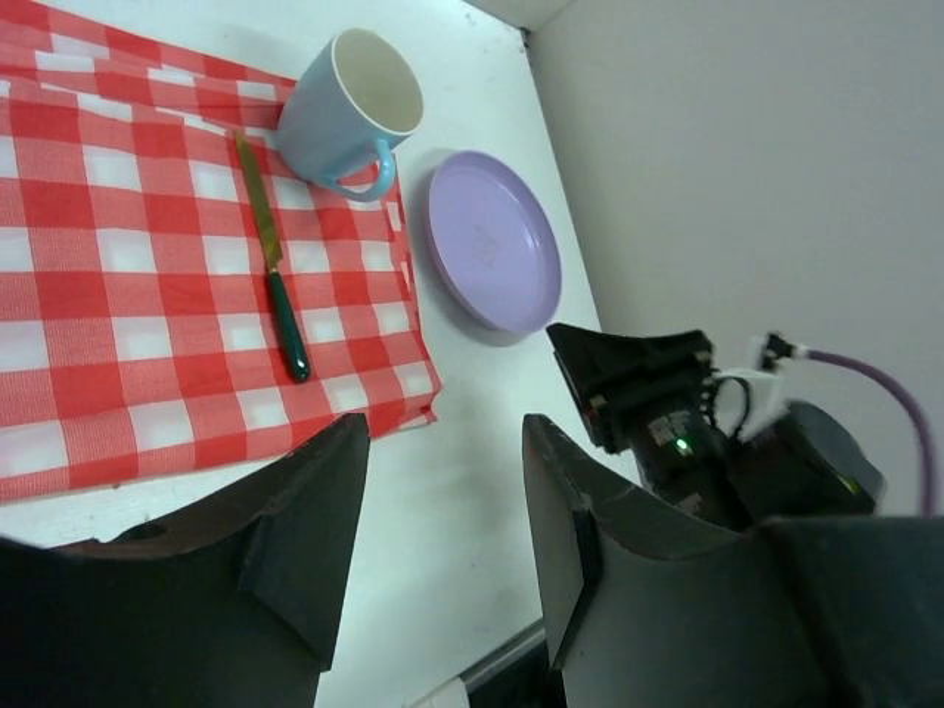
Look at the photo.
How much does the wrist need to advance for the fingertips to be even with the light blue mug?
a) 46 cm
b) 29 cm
b
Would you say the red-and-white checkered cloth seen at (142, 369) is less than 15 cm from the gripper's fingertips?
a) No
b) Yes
a
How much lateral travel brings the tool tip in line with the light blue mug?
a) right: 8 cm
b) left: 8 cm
b
